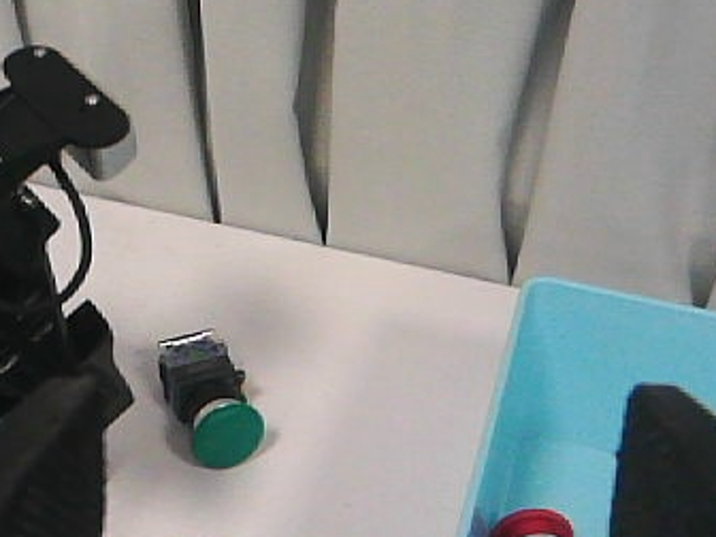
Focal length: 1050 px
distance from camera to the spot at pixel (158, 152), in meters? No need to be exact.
It's about 0.71 meters away.

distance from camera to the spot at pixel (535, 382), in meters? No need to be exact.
It's about 0.55 meters away.

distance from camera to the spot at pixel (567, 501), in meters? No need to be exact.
It's about 0.54 meters away.

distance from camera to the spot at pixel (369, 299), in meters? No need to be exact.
It's about 0.67 meters away.

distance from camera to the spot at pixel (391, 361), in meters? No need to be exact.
It's about 0.63 meters away.

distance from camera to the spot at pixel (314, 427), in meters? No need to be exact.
It's about 0.58 meters away.

